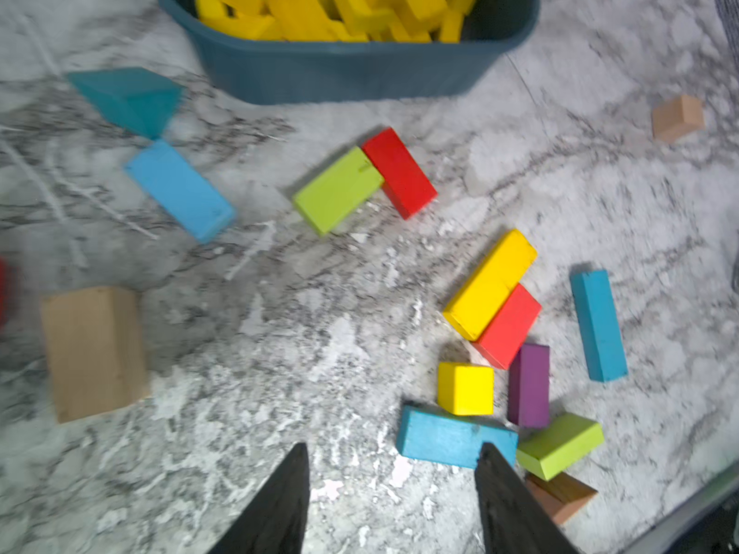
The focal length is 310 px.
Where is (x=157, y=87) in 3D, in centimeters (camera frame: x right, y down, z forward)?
(-12.4, -10.4, 19.2)

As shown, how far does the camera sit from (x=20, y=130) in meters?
0.191

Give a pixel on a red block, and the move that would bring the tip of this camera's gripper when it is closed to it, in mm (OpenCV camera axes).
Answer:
(506, 326), offset (98, -17, 133)

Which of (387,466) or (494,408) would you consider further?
(494,408)

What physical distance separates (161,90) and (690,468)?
0.508 meters

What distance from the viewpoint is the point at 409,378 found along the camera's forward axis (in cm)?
22.2

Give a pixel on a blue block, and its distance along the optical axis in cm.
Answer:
[456, 439], 20.9 cm

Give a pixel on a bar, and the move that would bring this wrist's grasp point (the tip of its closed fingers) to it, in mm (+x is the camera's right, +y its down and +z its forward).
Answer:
(490,283), offset (85, -48, 133)

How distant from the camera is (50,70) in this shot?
0.649 ft

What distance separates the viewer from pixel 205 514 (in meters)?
0.187

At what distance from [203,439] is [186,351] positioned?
51mm

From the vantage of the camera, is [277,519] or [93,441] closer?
[277,519]

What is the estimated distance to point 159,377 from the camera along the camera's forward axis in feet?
0.625

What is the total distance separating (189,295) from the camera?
199 millimetres

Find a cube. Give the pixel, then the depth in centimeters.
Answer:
(465, 388), 19.9 centimeters

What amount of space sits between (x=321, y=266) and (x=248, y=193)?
2.58 inches

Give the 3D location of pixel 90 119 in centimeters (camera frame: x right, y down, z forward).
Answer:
(-16.7, -8.9, 19.9)

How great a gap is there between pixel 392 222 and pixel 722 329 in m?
0.369

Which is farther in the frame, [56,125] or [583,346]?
[583,346]

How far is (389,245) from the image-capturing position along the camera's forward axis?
0.230 m

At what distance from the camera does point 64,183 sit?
0.631ft
